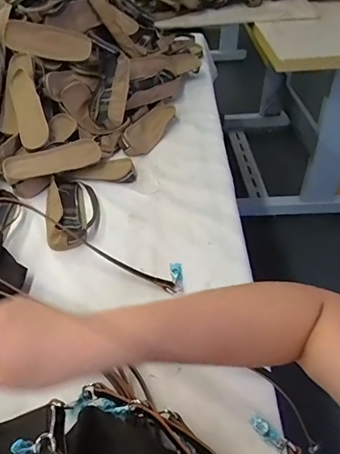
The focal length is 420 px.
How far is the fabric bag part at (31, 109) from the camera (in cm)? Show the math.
Edges: (18, 70), (38, 148)
Real span ~ 16.7 cm
Span in pixels = sqrt((38 - 18)**2 + (148 - 70)**2) = 81 px
Depth = focal length * real span / span in pixels = 420 * 16.7 / 81 = 86.6 cm
